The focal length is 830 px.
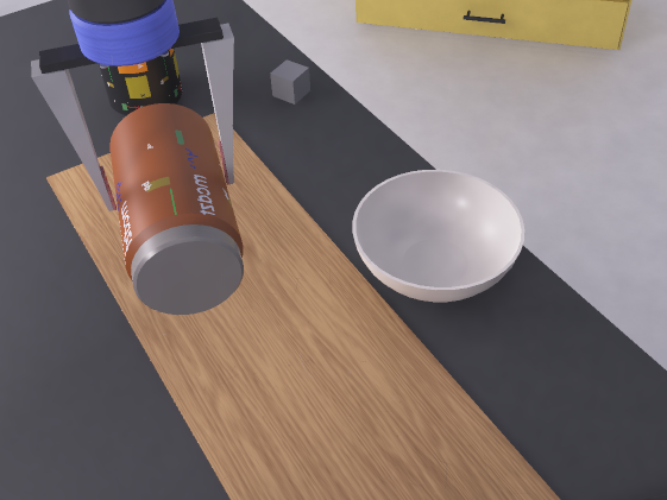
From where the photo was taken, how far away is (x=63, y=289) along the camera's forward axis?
2.531ft

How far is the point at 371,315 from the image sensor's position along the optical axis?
28.83 inches

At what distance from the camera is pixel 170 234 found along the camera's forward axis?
0.505 metres

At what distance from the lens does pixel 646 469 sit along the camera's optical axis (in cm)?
62.3

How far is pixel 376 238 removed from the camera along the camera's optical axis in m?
0.775

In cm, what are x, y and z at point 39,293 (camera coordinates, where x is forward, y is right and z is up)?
(76.8, -27.1, -4.0)

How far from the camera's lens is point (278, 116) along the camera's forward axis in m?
0.940

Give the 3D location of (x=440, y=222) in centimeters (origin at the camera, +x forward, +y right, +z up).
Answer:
(79.8, 10.3, 2.6)

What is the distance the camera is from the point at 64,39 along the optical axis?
3.515 feet

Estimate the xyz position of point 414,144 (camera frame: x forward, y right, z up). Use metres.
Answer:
(1.857, 0.182, 0.238)

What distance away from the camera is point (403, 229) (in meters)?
0.794

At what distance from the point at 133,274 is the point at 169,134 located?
0.111m

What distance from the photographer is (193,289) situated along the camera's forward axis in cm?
53.2
